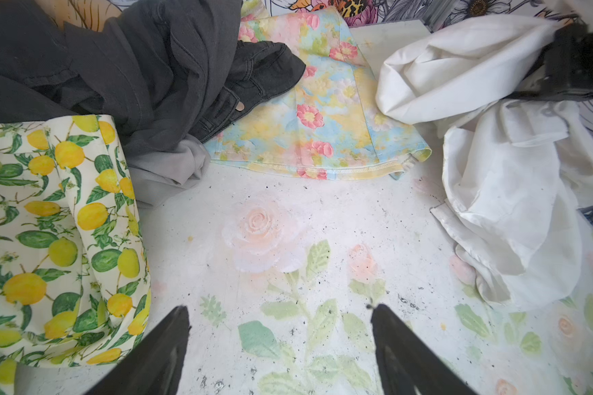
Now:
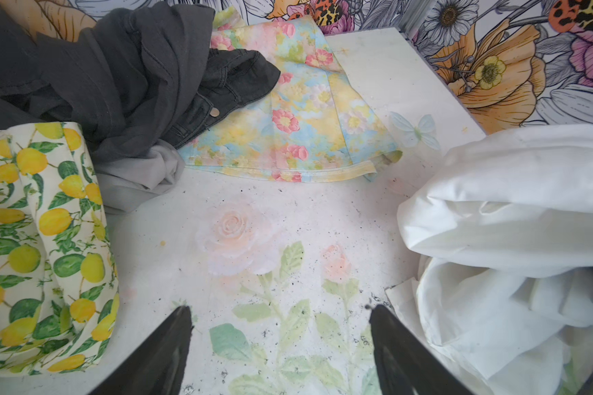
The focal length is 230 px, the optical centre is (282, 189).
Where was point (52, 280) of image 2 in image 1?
[90, 274]
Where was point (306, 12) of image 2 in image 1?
[330, 3]
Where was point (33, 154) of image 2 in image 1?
[71, 147]
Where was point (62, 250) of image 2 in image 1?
[100, 245]
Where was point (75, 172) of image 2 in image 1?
[110, 166]
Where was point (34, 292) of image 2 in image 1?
[73, 286]
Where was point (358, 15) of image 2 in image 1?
[382, 6]
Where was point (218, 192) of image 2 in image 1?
[244, 188]
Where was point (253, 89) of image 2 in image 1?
[277, 82]
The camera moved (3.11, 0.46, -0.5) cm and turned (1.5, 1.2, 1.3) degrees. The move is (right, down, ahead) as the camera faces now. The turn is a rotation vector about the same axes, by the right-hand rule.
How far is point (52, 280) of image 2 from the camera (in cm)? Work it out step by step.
Match in image 1: (90, 274)
Lens distortion: small
Without the rotation = (90, 274) rotated by (-1.5, -1.2, -1.3) degrees = (82, 287)
Parallax in x = 82 - 52 = 30 px
Pixels from centre = 82 - 282 = -200 px
Depth = (focal length × move right - pixels from centre × move ahead) / parallax = (230 × 3.11 - (-200) × (-0.5)) / 30 = (715.3 - 100) / 30 = 615.3 / 30 = 20.5 cm
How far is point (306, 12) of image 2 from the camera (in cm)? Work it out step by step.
Match in image 1: (330, 3)
Lens distortion: small, but non-square pixels can throw off triangulation
Depth by eye ≈ 50.0 cm
